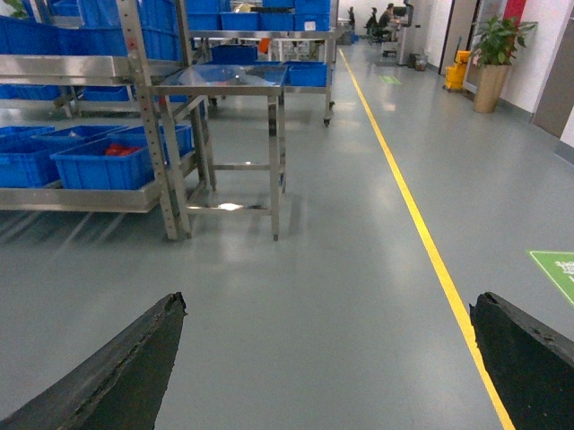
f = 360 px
Checking pixel (x=526, y=407) against pixel (x=88, y=64), the farther from the camera turns out to be pixel (x=88, y=64).
The camera is separated from pixel (x=148, y=192) by 5.4 feet.
Pixel (x=415, y=396) sits 3.7 feet from the camera.
The real-world distance between pixel (x=526, y=407) and pixel (x=88, y=64) is approximately 5.2 feet.
A straight line from pixel (x=131, y=361) to pixel (x=415, y=396) would be 4.1 feet long.
Relative to the camera, pixel (x=131, y=361) sits at a depth of 0.2 feet.
From the viewpoint of this photo, pixel (x=23, y=168) is 5.3 feet away.
